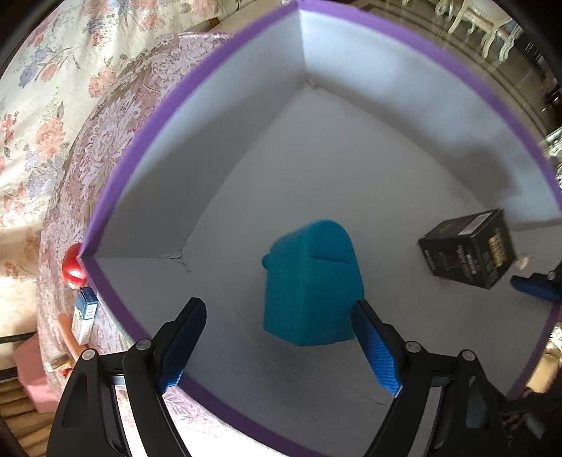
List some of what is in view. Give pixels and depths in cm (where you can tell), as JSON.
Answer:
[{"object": "teal soft pouch", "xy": [309, 281]}, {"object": "floral tablecloth", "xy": [105, 134], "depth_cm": 26.4}, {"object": "small blue-and-white carton", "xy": [84, 313]}, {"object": "black carton printed DORMI", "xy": [467, 250]}]

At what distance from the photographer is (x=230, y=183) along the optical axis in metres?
0.198

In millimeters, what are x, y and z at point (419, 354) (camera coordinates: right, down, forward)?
(55, 44, 63)

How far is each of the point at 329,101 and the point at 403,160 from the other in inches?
3.72

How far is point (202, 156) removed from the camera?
151 mm

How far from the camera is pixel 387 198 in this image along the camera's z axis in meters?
0.170

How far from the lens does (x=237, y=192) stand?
19.6cm

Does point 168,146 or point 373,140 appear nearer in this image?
point 168,146

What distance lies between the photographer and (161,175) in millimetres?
128

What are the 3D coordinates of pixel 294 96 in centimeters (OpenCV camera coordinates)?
(1.7, -15.0, 18.5)

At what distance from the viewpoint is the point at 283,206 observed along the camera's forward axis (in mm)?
188

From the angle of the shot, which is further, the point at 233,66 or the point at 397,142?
the point at 397,142

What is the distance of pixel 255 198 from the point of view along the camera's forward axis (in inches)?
7.60

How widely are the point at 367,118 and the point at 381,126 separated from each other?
0.016 m

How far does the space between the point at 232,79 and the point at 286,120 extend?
0.086 metres

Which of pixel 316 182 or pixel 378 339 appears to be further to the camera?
pixel 316 182

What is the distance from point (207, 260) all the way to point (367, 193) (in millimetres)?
159

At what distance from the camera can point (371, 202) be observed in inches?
6.82
